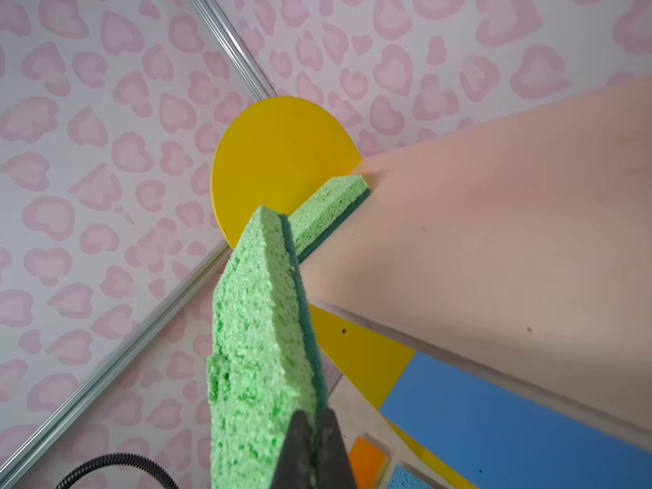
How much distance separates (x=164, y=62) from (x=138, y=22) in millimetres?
73

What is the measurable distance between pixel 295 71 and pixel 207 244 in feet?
1.24

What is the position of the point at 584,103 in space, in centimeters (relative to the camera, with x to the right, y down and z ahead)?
(16.8, -8.6, 21.7)

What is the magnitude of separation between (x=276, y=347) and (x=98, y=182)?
0.61 m

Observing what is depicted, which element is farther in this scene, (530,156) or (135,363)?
(135,363)

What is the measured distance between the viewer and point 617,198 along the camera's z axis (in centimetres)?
14.8

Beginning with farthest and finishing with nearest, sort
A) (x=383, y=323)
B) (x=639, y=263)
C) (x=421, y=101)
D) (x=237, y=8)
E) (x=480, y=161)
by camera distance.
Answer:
(x=237, y=8) → (x=421, y=101) → (x=480, y=161) → (x=383, y=323) → (x=639, y=263)

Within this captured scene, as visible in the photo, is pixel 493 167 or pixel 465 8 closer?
pixel 493 167

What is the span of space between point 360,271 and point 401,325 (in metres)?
0.07

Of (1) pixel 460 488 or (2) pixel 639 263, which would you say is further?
(1) pixel 460 488

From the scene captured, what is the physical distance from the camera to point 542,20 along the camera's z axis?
1.227 feet

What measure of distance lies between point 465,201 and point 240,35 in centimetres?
65.7

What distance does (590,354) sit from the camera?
11.0 cm

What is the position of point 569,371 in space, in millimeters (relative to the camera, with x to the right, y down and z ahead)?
(81, 40, 109)

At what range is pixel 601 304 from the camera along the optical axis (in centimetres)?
11.9

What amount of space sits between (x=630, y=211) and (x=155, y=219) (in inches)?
25.81

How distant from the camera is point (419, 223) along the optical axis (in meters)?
0.23

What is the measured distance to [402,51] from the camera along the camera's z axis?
0.49 metres

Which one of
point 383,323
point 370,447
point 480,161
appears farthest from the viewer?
point 370,447

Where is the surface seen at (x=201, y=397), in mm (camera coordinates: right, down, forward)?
(-263, 303, 649)

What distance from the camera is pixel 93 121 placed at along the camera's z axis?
21.59 inches

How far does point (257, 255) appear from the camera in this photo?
148 mm

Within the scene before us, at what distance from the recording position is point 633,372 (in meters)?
0.10
